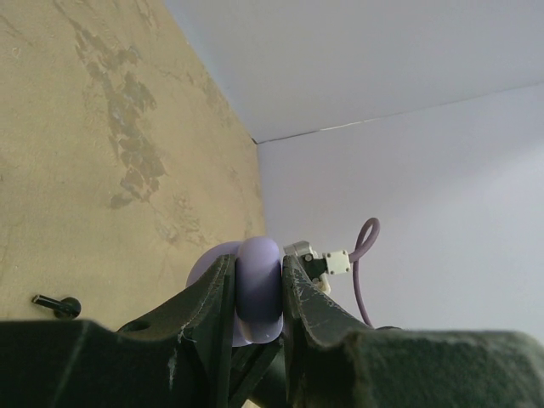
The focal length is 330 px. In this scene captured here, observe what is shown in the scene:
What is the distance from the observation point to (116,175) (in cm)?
31.4

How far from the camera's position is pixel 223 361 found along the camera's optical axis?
104mm

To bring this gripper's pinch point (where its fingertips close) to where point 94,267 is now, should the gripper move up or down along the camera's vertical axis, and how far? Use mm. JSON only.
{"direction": "down", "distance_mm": 24}

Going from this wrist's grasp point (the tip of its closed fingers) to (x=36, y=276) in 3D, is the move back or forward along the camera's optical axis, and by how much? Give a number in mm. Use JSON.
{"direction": "forward", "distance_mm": 67}

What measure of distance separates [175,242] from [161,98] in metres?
0.189

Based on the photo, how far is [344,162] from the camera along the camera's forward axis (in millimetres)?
909

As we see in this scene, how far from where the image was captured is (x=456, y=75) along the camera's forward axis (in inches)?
30.62

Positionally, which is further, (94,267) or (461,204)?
(461,204)

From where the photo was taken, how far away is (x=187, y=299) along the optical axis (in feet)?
0.301

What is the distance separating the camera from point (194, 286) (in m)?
0.103

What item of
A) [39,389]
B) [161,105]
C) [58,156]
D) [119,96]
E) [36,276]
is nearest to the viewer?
[39,389]

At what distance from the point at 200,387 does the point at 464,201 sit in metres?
0.887

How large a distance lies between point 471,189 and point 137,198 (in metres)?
0.791

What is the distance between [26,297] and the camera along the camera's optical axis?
0.206 meters

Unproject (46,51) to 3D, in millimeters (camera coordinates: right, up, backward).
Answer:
(-179, 121, -255)

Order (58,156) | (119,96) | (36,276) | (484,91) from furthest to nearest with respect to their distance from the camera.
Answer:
(484,91) > (119,96) > (58,156) > (36,276)

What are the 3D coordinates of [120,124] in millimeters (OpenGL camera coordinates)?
(-158, 83, -332)

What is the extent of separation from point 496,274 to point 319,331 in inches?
33.74

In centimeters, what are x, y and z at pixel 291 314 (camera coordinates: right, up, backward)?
(0.4, -2.8, -8.6)

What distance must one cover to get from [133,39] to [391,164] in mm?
692

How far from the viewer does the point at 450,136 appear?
0.867 metres

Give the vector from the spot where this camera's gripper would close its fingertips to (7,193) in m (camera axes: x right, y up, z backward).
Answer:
(-0.161, 0.033, -0.057)

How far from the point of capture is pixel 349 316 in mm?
82

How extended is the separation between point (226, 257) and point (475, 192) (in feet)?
2.802

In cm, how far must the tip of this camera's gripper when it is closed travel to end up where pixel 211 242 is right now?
37.2

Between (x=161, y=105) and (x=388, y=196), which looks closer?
(x=161, y=105)

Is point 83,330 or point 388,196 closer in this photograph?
point 83,330
